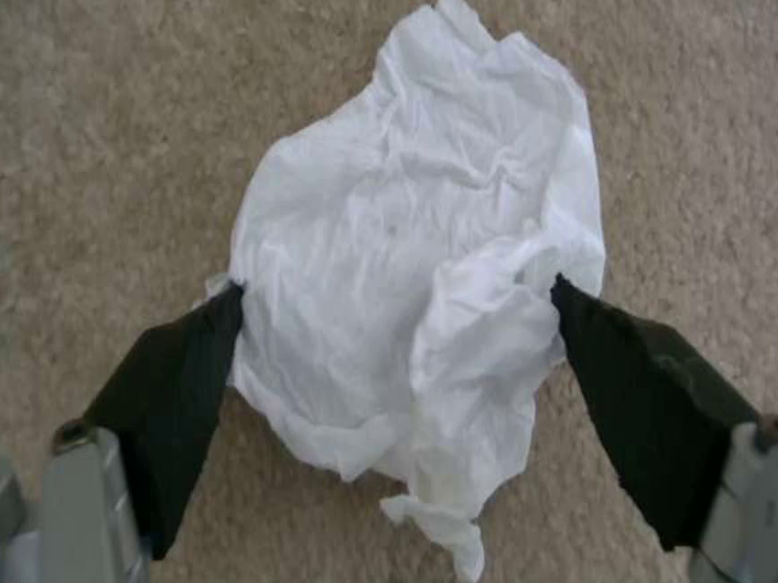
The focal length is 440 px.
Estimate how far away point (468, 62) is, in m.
0.14
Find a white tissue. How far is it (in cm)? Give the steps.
Location: (406, 230)
Opposite edges: (245, 197), (557, 327)
Span in pixels = sqrt((557 - 245)^2 + (327 - 197)^2) = 338 px
Real span ≈ 9.5 cm
Distance = focal length * real span / span in pixels = 440 * 9.5 / 338 = 12.4 cm
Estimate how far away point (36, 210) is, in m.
0.12
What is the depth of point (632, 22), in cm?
15.4
